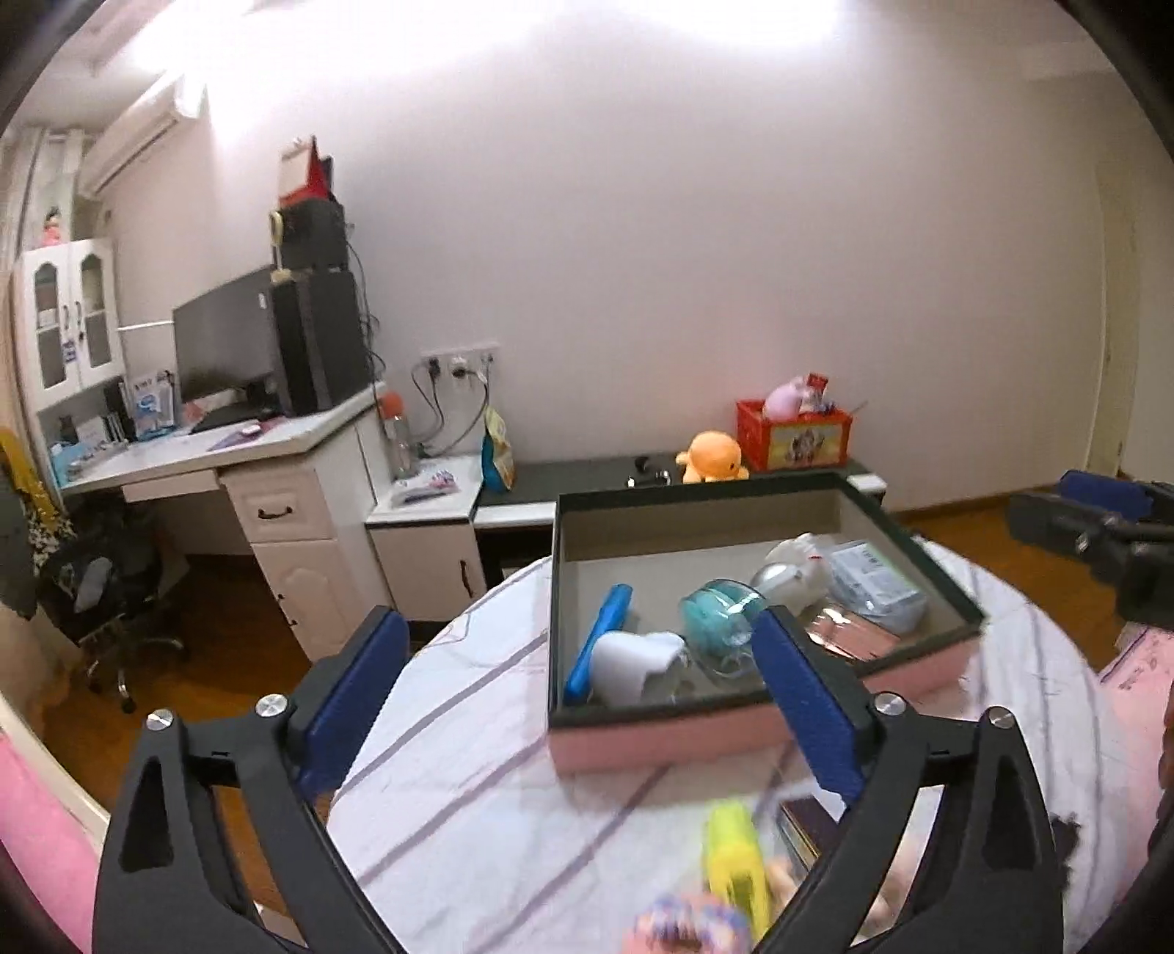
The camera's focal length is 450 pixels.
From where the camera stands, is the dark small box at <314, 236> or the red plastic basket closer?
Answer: dark small box
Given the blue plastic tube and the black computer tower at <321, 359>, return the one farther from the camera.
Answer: black computer tower
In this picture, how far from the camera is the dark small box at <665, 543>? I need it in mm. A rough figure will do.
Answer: 395
